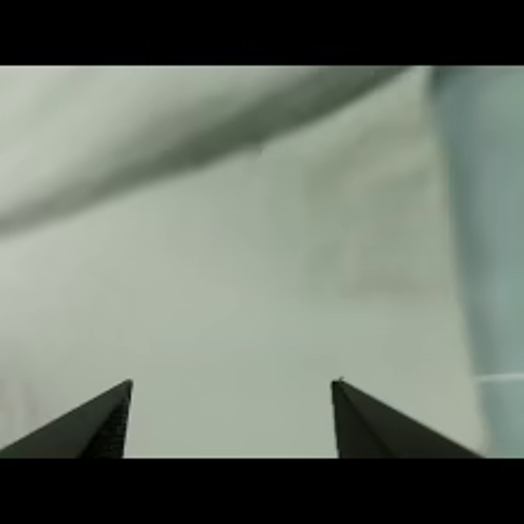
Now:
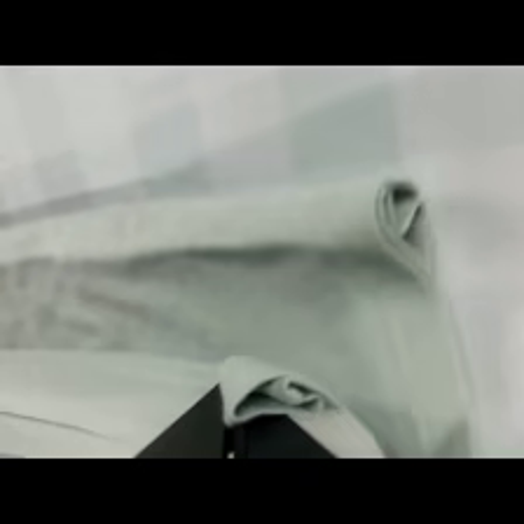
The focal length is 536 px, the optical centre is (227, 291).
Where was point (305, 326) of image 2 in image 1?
out of view
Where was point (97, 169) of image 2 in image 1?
out of view
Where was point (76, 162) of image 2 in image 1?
out of view
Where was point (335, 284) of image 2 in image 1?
out of view
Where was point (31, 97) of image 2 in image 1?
out of view
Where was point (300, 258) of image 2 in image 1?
out of view
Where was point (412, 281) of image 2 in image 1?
out of view
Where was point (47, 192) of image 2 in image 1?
out of view
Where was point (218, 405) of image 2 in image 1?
on the gripper
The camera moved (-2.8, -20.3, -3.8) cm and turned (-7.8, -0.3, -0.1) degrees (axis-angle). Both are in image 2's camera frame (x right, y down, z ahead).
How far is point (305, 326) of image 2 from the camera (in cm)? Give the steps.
In image 1: out of view, so can't triangulate
Depth by eye ≈ 22.7 cm
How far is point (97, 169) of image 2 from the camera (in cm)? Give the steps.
In image 1: out of view, so can't triangulate
Depth by eye ≈ 27.2 cm
